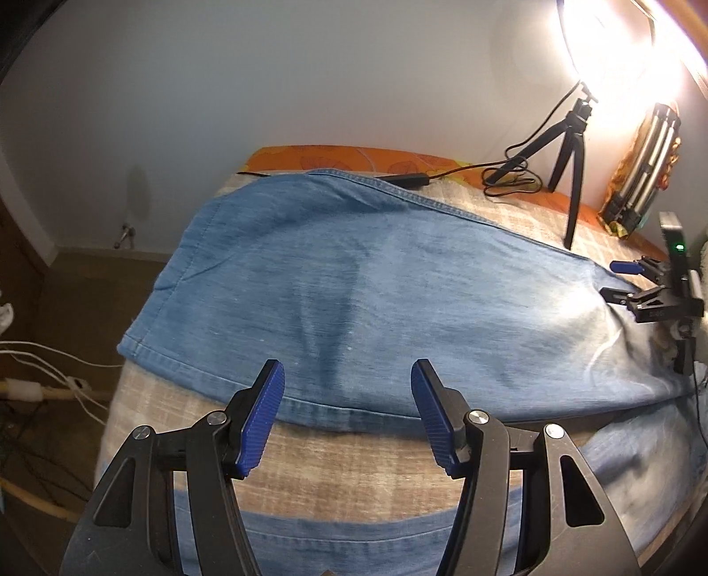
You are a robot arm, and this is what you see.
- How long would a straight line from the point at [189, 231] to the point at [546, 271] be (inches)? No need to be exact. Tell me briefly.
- I get 14 inches.
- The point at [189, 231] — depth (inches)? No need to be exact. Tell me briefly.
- Maybe 9 inches.
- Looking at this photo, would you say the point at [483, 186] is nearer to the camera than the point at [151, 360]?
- no
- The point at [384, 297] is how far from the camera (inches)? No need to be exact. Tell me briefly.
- About 8 inches.
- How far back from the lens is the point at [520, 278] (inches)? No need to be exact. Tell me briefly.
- 9 inches, roughly.
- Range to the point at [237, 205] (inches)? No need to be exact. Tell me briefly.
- 10 inches, roughly.
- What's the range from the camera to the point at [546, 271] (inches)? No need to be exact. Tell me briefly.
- It's about 9 inches away.
